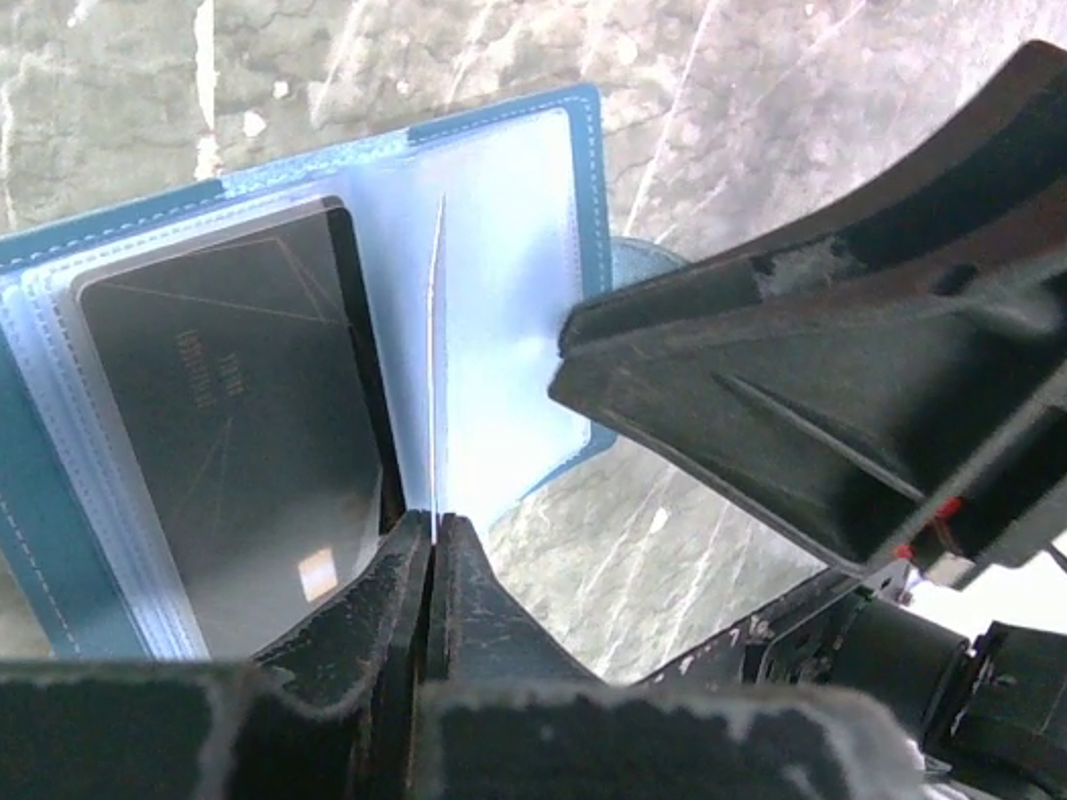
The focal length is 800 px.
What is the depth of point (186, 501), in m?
0.15
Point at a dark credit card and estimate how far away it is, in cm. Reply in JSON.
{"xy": [237, 340], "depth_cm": 14.7}
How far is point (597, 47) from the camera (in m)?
0.20
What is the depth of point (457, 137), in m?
0.17
